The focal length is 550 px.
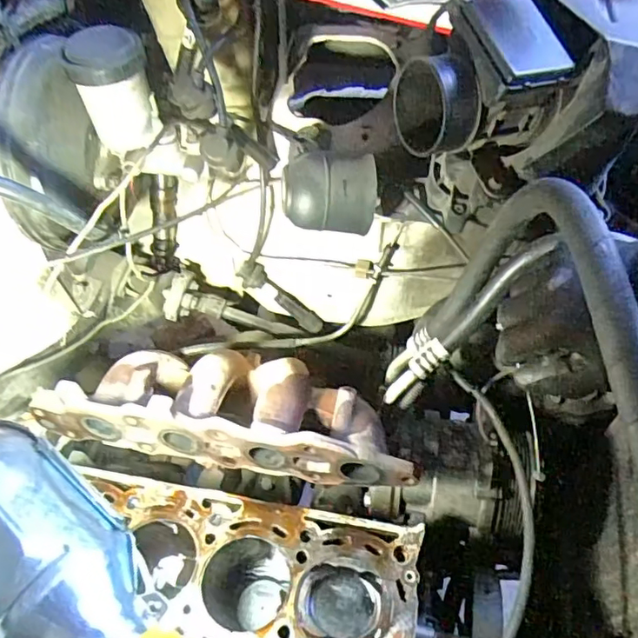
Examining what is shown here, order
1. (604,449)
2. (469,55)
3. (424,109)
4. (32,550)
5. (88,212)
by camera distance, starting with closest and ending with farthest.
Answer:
(32,550), (469,55), (424,109), (88,212), (604,449)

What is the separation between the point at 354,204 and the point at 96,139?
0.269m

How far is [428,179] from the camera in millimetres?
510

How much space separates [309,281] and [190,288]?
0.503ft

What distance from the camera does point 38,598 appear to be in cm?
24.6

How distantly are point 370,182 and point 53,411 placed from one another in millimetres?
365

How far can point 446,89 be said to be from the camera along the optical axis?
1.305 ft

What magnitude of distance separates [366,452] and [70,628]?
0.268 m

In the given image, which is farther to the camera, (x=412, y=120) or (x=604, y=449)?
(x=604, y=449)

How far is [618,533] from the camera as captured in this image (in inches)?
22.26

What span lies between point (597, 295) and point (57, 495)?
1.002ft

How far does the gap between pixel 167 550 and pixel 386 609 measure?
239 mm

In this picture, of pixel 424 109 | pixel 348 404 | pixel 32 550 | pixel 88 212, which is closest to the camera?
pixel 32 550

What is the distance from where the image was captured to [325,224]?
1.638 feet

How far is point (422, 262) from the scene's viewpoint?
2.119 feet

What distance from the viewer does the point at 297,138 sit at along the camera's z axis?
0.548 meters

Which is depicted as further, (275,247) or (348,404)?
(275,247)

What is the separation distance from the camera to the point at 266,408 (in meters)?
0.515

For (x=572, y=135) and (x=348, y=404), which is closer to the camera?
(x=572, y=135)

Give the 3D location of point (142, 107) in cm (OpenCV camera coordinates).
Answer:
(-16.5, -19.7, 51.4)

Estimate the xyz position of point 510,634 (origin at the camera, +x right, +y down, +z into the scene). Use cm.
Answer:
(16.1, 26.4, 46.3)

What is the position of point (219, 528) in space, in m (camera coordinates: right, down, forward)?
(-0.090, 0.189, 0.498)

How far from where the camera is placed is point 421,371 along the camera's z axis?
1.702 feet
